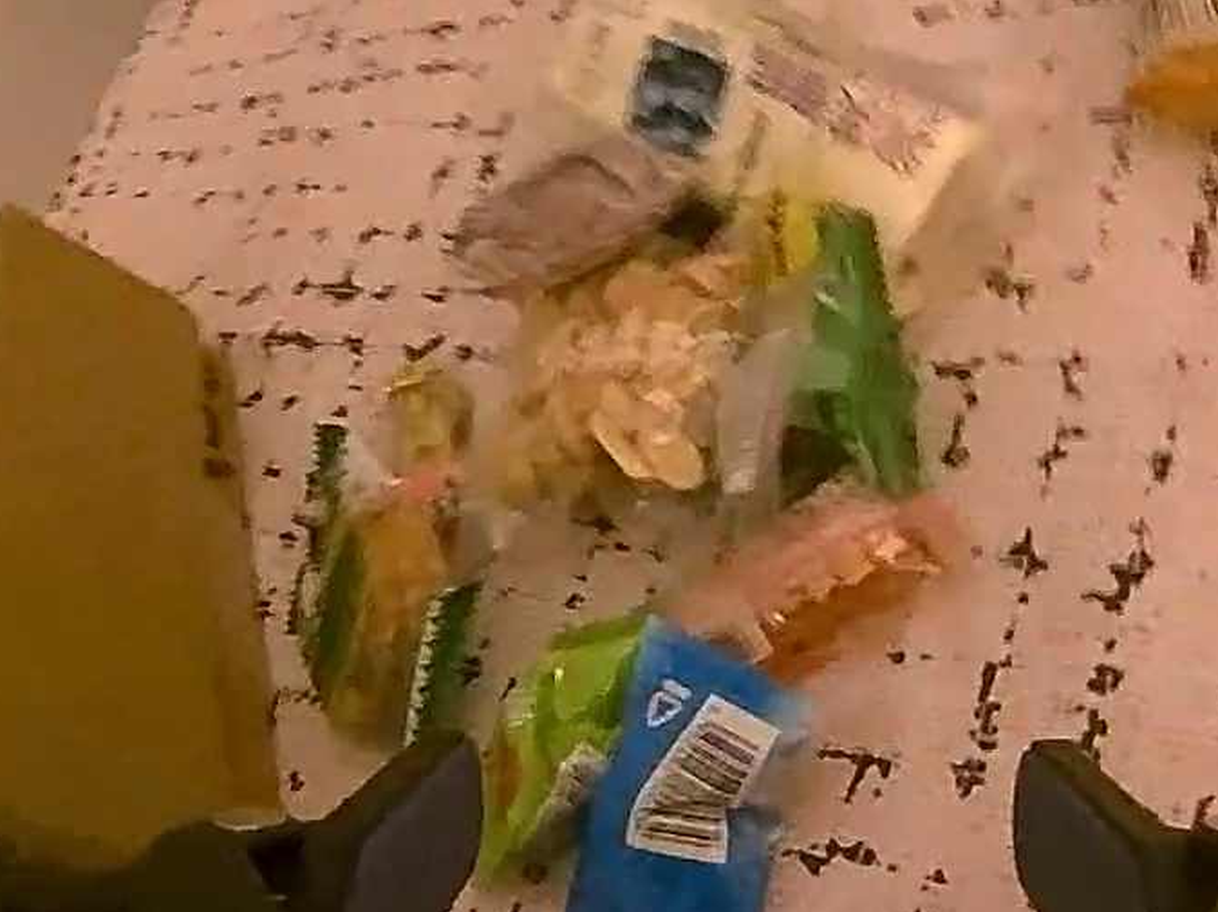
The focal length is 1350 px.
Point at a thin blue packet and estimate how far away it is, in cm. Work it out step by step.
Position in the image: (674, 838)
Edge pixels: (590, 803), (775, 845)
Size in the image = sqrt((775 - 590)^2 + (845 - 803)^2) = 190 px
Actual size ≈ 3.4 cm
Distance = focal length * actual size / size in the image = 1350 * 3.4 / 190 = 24.2 cm
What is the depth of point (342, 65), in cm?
45.1
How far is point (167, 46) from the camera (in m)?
0.522
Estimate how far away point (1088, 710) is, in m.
0.217
